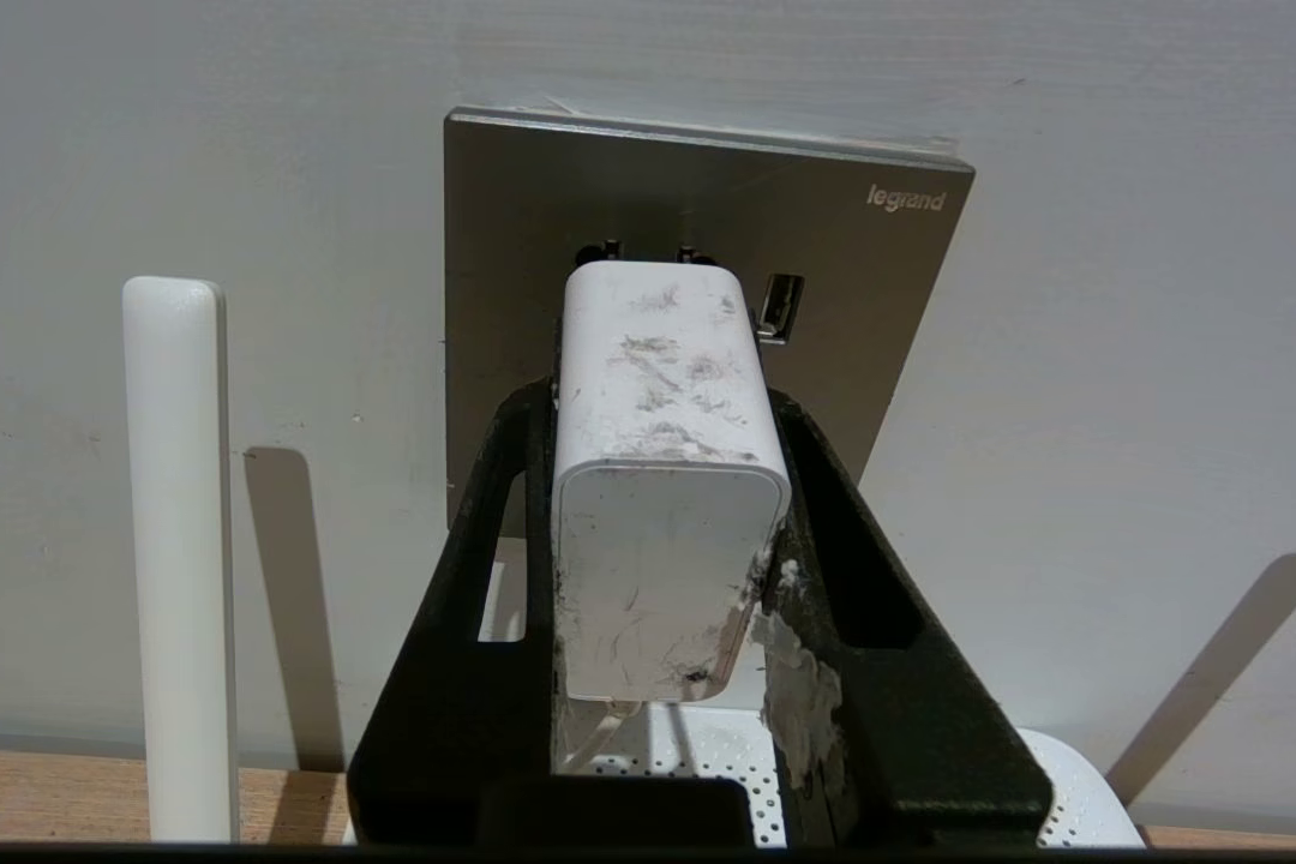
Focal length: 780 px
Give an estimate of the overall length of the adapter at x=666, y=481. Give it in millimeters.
70 millimeters end to end.
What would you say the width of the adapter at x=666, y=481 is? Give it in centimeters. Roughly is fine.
Around 3 centimeters across.
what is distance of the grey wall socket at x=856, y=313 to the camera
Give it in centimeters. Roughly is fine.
Roughly 14 centimeters from the viewpoint.
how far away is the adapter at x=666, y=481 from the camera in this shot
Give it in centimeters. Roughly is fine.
10 centimeters.
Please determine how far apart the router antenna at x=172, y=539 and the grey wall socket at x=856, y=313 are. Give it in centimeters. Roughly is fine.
~12 centimeters
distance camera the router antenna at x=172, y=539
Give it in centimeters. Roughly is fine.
About 12 centimeters from the camera.
